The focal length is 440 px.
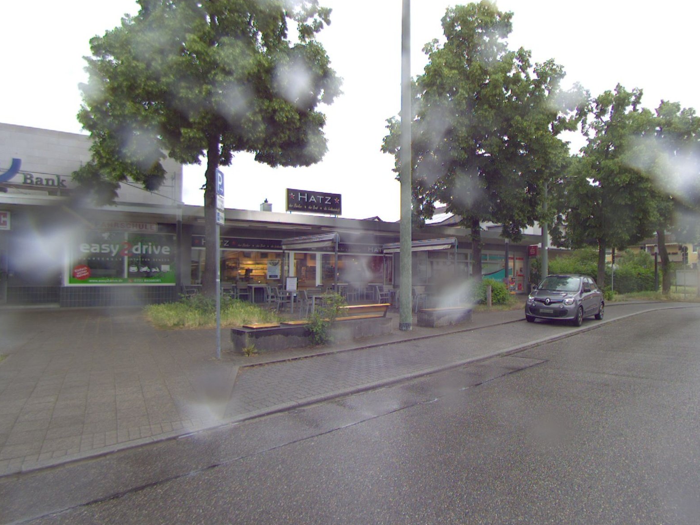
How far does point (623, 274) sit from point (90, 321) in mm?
35500

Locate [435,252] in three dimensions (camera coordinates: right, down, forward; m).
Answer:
(5.78, -0.64, 29.24)

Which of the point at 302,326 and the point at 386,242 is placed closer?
the point at 302,326

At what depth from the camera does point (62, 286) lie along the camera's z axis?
17.1m

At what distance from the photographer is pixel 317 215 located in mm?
20480

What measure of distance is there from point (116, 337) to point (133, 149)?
460cm

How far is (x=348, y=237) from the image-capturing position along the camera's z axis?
2286 cm

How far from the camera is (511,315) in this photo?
13.9 metres

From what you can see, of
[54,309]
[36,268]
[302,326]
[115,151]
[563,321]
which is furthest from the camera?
[36,268]

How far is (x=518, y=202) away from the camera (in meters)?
19.5

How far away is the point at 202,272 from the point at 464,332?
8.20 meters

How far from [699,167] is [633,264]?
9.72m

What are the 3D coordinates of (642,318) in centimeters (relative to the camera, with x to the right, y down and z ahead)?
(970, 179, 1391)

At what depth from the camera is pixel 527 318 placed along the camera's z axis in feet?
44.8

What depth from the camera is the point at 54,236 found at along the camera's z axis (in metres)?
18.4

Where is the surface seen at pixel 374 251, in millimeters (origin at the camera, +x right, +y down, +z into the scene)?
(1369, -599, 23744)

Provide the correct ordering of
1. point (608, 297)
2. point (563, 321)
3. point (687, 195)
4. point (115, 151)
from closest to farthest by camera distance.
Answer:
point (115, 151) < point (563, 321) < point (608, 297) < point (687, 195)

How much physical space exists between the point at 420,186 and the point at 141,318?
1324 centimetres

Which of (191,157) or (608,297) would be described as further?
(608,297)

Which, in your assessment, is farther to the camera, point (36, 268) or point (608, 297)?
point (608, 297)

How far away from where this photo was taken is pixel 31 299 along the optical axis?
17838 millimetres

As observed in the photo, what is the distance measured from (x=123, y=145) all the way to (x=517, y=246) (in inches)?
968

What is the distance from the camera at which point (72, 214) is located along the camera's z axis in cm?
1733
